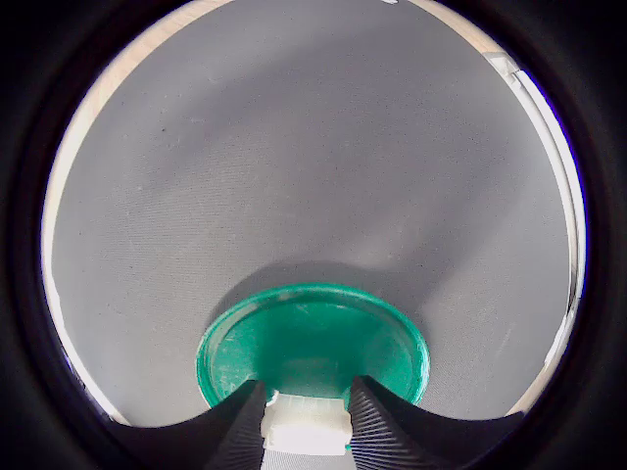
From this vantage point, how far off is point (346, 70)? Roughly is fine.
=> Point (346, 70) sits about 0.07 m away.
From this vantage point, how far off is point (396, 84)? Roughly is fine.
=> Point (396, 84) sits about 0.07 m away.
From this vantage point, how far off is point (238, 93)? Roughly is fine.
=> Point (238, 93) sits about 0.07 m away.
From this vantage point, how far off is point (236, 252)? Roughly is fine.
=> Point (236, 252) sits about 0.08 m away.
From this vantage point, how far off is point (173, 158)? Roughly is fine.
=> Point (173, 158) sits about 0.08 m away.
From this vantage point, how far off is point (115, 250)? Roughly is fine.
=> Point (115, 250) sits about 0.08 m away.
